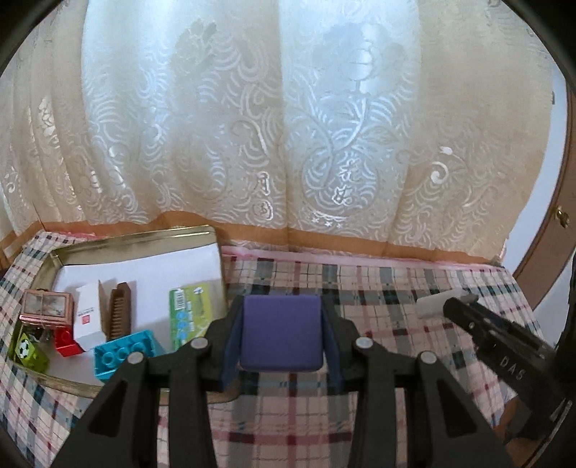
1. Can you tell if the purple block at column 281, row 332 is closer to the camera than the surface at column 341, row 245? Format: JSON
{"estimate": true}
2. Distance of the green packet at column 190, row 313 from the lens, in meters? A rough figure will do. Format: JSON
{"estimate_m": 0.19}
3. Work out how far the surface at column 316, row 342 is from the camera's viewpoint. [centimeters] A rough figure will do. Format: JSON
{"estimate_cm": 10}
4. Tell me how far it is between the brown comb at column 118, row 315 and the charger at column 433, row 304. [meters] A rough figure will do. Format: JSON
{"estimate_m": 0.32}
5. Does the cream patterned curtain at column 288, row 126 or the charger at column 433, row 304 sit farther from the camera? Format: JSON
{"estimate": "cream patterned curtain"}
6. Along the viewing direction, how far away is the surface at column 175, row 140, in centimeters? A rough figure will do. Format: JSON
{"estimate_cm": 24}
